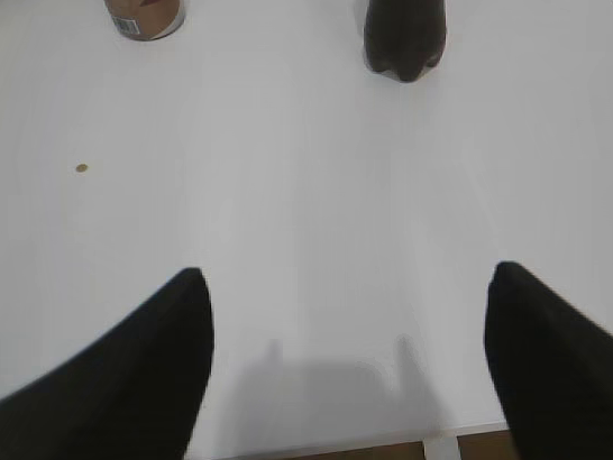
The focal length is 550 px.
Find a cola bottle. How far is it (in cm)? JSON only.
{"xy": [405, 25], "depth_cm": 37.3}
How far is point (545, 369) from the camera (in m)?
0.09
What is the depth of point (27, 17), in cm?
46.4
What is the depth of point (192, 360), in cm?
10.7
